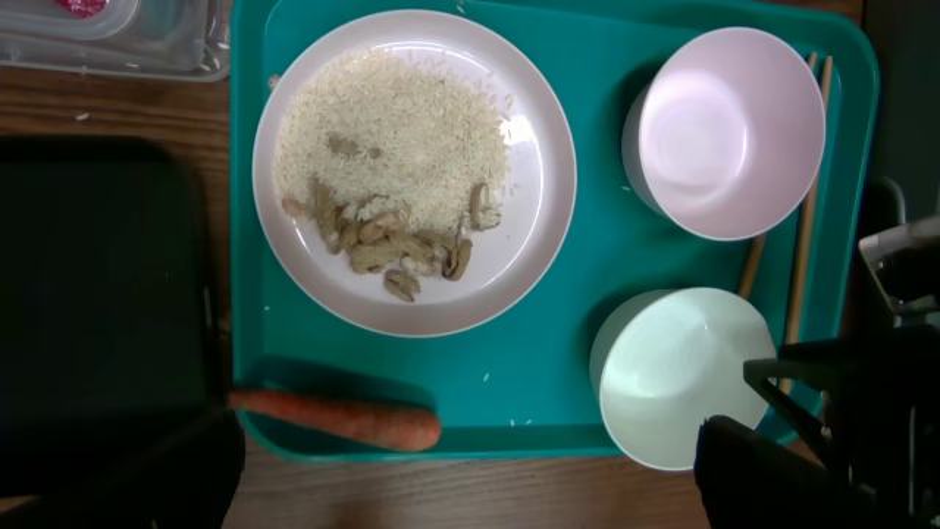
For the next grasp on the round white plate located at (429, 37), shift left or shift right?
Left for the round white plate located at (429, 37).

Figure out the three-component gripper-frame offset to the teal plastic tray located at (598, 43).
The teal plastic tray located at (598, 43) is 8 cm to the right, 7 cm up and 26 cm forward.

Would a 12 cm advance of the TCP along its approach vector fall short of the round white plate located at (429, 37)? Return a boolean.
true

how about the round white plate located at (429, 37), up or down from the gripper axis in the gripper cam?
The gripper should go up.

